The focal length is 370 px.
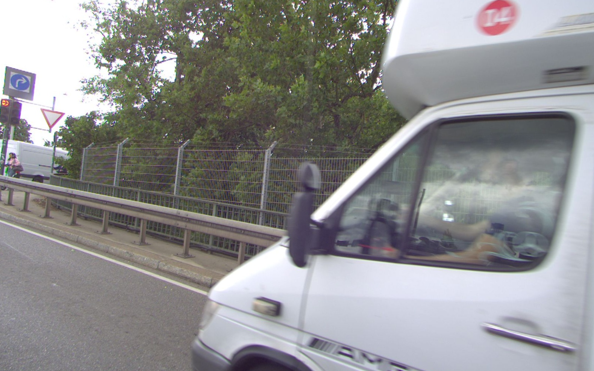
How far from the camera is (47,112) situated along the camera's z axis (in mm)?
14932

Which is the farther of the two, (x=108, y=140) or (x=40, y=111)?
(x=108, y=140)

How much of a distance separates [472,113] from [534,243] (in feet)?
1.81

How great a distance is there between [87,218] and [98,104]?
12.5 metres

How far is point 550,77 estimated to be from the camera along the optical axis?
132 cm

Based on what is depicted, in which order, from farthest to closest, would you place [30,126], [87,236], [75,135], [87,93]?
1. [30,126]
2. [87,93]
3. [75,135]
4. [87,236]

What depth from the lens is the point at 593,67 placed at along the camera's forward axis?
1248 millimetres

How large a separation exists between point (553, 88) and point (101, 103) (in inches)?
870

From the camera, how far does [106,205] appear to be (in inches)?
323

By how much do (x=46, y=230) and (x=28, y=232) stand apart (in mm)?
315

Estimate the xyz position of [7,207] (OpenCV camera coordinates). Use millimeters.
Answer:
(-8285, 623, 10891)

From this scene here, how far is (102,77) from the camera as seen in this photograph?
67.0ft

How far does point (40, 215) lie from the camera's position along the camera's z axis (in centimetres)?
1010

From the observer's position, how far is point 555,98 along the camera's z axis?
1295mm

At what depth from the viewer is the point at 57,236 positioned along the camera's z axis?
7999 mm

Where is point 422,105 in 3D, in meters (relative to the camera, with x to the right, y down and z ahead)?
(0.70, -0.42, 2.05)

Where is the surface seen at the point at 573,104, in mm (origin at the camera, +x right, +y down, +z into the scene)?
(1018, -287, 1340)

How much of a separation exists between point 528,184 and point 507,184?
0.21 m

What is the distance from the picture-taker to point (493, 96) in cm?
139

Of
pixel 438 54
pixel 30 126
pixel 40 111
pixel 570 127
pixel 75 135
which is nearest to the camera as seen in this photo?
pixel 438 54

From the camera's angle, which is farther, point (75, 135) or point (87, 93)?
point (87, 93)

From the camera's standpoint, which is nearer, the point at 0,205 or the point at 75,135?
the point at 0,205

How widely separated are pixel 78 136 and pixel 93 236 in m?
11.6
